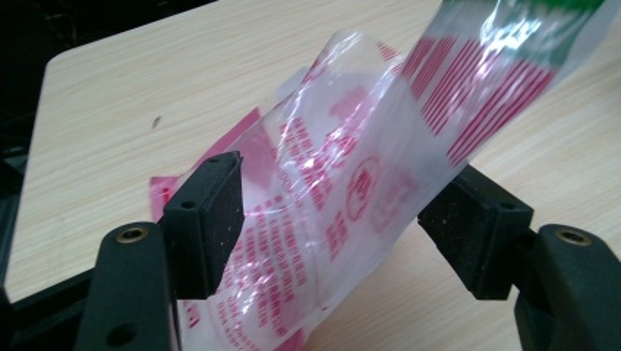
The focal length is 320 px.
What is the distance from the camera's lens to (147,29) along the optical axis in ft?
1.325

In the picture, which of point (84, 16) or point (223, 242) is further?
point (84, 16)

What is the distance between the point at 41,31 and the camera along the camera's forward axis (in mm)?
1095

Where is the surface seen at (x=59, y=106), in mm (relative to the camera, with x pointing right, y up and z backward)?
(-253, 71, -318)

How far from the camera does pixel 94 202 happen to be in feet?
0.755

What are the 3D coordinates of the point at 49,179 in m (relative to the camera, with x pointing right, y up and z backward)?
(-0.209, -0.003, -0.252)

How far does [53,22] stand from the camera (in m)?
1.394

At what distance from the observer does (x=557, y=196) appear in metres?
0.185

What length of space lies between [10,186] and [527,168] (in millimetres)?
1506

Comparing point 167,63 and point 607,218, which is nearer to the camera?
point 607,218

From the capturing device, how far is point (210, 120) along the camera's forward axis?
0.271 m

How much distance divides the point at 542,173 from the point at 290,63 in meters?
0.226

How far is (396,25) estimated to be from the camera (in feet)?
1.077

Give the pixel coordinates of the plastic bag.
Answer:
(352, 168)

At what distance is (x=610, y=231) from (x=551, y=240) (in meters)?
0.155

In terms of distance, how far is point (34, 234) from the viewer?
8.61 inches

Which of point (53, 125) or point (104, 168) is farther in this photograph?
point (53, 125)
